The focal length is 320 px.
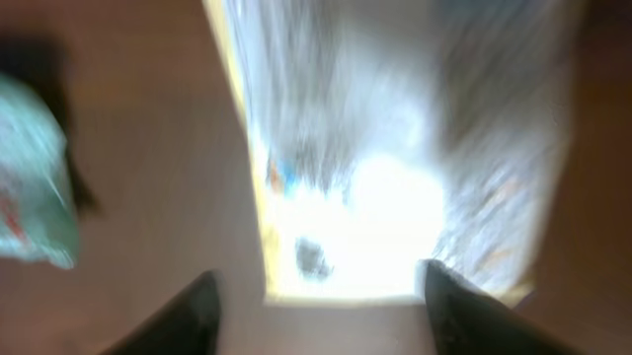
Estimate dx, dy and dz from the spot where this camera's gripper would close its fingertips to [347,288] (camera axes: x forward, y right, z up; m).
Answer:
(0.104, 0.021, -0.035)

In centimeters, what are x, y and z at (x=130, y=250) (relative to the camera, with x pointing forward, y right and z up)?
(21.5, -12.3, -5.1)

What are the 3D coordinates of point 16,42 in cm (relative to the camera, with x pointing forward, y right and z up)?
(16.2, -15.1, 6.8)

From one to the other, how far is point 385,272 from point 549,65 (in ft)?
0.424

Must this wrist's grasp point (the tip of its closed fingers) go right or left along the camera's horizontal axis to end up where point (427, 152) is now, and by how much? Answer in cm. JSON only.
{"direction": "right", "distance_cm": 5.4}

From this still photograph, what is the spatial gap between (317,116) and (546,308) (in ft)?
0.556

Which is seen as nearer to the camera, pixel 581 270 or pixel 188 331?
pixel 188 331

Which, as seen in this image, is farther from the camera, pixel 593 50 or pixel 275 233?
pixel 275 233

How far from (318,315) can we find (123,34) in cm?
19.6

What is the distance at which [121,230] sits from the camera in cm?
20.8

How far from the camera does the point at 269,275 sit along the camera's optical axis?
20.5 cm

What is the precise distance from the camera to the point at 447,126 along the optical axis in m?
0.145

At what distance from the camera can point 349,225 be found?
17.7cm

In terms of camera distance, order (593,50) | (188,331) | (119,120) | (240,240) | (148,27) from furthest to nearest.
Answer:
(240,240) → (119,120) → (148,27) → (593,50) → (188,331)

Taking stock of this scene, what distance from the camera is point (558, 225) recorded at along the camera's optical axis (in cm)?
15.8

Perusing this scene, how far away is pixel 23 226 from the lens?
0.174 metres

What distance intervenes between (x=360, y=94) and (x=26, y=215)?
19.2 cm

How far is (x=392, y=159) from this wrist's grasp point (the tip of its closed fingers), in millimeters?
84

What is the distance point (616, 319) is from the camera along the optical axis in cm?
17.7

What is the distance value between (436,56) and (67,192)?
0.696ft

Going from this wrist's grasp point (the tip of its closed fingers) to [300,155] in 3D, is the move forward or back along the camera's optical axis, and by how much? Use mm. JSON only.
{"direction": "forward", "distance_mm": 69}

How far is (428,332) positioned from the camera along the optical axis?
20.5cm

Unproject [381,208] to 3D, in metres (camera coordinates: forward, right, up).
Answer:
(0.169, 0.036, -0.017)

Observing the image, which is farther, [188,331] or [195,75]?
[195,75]

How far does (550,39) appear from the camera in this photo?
12.4 centimetres

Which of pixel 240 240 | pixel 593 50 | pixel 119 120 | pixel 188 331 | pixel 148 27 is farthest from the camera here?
pixel 240 240
